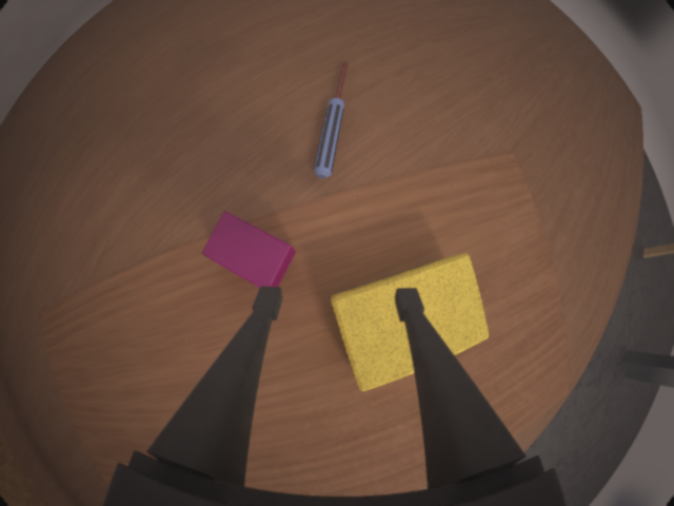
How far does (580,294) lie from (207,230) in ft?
1.25

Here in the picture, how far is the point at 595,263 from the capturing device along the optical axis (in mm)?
203

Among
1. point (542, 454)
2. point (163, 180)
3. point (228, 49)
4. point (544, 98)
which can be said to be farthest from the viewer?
point (542, 454)

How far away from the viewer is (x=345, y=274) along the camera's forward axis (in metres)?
0.18

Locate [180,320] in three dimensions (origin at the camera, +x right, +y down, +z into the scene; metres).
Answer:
(-0.121, 0.053, 0.169)

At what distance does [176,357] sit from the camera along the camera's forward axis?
0.542 feet

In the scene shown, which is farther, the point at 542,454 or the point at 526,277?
the point at 542,454

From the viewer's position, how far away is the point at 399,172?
196 millimetres

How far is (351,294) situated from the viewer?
145 millimetres

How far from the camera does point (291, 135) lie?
0.19 meters

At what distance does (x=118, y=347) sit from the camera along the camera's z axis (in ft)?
0.53

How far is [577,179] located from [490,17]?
0.31 metres

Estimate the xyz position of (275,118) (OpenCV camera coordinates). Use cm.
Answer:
(-5.3, -11.5, 19.5)

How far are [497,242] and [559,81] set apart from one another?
1.182ft

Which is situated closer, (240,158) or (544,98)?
(240,158)

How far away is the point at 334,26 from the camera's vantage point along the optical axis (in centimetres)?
21.6

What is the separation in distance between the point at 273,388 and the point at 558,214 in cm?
32.2
